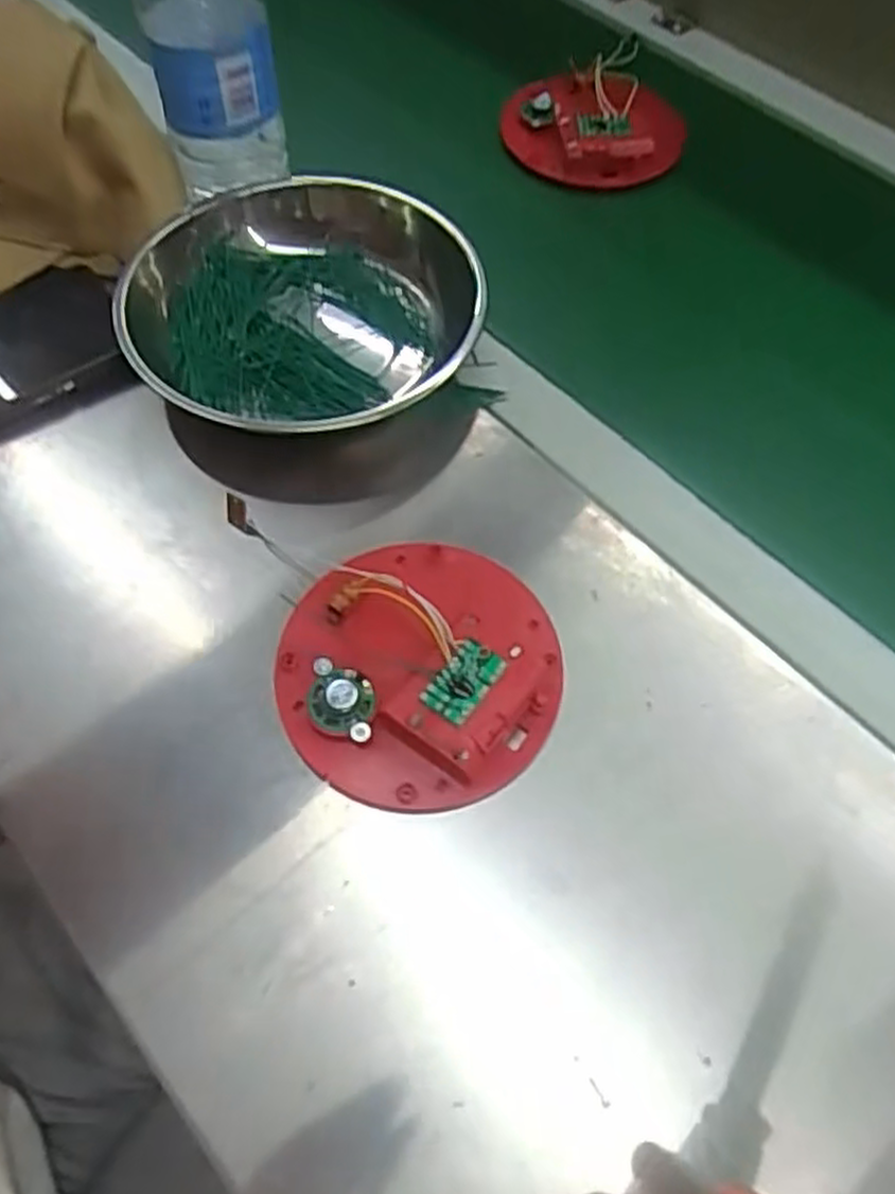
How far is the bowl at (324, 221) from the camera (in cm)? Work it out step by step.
Edge pixels: (113, 328), (483, 328)
Actual span ≈ 20.9 cm
Span in the image = 483 − 113 = 370 px
Focal length ≈ 840 px
Depth = focal length × actual span / span in the image = 840 × 20.9 / 370 = 47.4 cm
